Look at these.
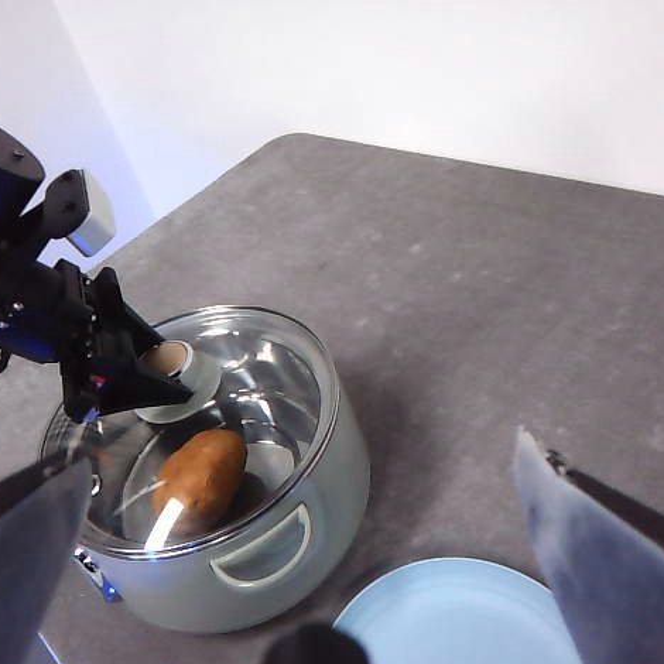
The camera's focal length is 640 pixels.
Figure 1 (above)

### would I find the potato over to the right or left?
left

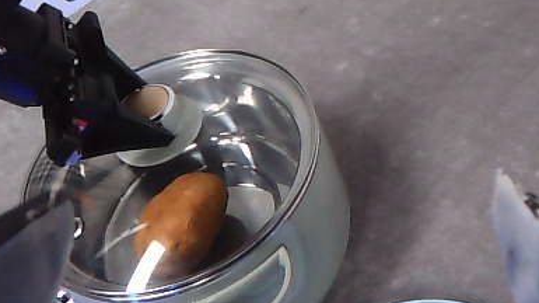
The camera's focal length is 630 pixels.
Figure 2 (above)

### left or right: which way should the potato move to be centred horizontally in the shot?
right

